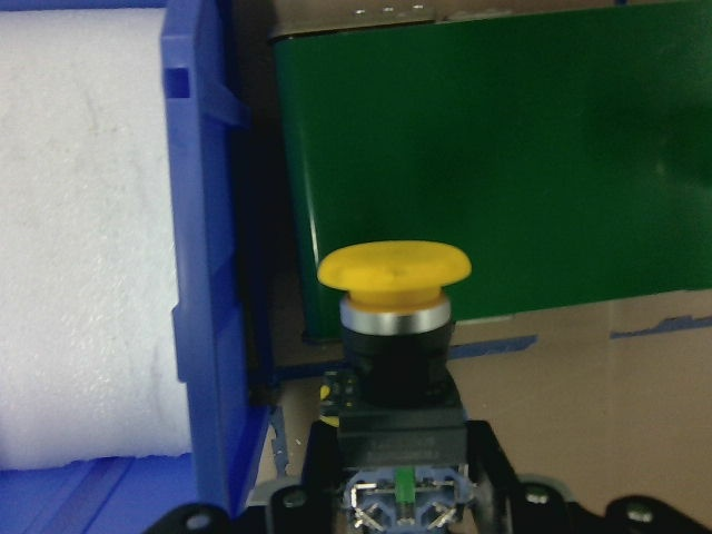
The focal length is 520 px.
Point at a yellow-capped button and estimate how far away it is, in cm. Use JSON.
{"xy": [386, 275], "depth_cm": 14.3}
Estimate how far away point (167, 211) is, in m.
0.271
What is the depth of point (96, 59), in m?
0.258
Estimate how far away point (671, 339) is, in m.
0.348
